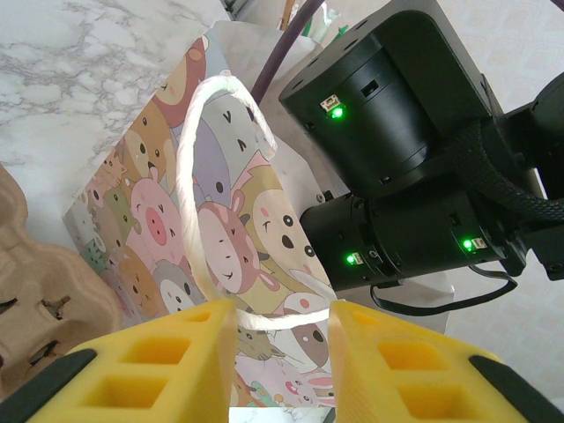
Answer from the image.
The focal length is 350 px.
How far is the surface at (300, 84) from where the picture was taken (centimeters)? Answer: Around 13.8 centimeters.
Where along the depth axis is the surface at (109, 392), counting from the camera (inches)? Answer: Around 2.3 inches.
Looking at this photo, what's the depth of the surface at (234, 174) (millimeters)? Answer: Around 165 millimeters.
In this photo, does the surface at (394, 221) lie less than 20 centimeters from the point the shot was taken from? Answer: Yes.
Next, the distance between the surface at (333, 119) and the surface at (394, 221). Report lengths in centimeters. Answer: Around 5.7 centimeters.
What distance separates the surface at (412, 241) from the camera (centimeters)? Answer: Around 15.6 centimeters.
